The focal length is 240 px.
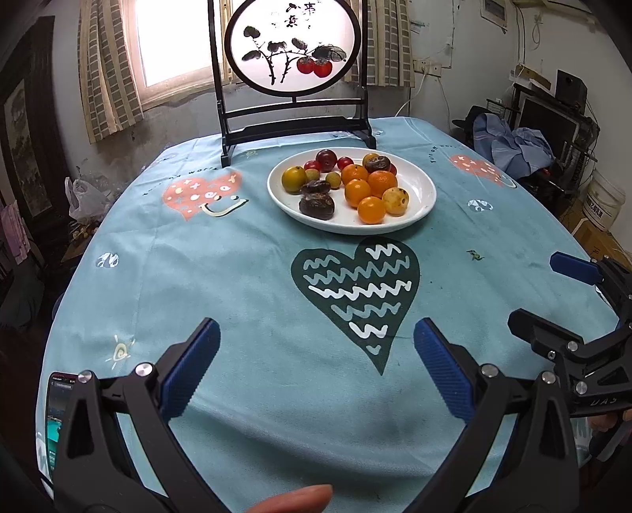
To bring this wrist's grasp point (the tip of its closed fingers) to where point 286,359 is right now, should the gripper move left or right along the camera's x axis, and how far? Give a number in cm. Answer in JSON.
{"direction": "left", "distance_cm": 2.5}

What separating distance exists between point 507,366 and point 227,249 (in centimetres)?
34.4

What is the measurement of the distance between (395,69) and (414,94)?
0.276m

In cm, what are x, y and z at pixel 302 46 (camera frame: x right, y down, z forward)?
(-2.9, -44.9, 39.4)

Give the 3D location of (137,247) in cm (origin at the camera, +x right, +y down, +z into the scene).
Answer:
(-26.9, -0.4, 29.4)

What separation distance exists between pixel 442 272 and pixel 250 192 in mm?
316

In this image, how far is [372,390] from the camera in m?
0.169

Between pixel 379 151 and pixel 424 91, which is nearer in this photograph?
pixel 379 151

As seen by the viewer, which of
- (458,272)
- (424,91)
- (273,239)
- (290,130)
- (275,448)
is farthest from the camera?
(424,91)

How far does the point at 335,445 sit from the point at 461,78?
166.0 cm

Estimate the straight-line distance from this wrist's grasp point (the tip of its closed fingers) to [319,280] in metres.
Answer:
0.127

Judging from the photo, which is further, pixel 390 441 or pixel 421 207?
pixel 421 207

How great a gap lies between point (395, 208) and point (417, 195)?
0.253 feet

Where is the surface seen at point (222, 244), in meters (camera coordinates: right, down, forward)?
(-0.121, -0.008, 0.299)

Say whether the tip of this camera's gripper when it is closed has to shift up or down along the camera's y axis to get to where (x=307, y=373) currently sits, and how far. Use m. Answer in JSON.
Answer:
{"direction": "down", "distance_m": 0.068}

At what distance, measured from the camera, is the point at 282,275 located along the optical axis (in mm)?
263

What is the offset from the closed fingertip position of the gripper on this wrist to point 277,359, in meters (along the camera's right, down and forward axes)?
(-0.033, 0.060, 0.063)

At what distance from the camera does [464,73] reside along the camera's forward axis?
945 millimetres

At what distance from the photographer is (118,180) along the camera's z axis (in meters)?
0.973

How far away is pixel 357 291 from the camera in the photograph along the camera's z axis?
0.245 metres

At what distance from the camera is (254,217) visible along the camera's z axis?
33.8 centimetres

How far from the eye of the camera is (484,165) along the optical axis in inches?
18.24

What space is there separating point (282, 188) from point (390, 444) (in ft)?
1.158

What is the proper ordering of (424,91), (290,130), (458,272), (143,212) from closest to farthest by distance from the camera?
1. (458,272)
2. (143,212)
3. (290,130)
4. (424,91)

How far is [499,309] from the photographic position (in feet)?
0.677

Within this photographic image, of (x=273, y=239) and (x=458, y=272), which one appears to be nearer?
(x=458, y=272)

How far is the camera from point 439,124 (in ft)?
3.820
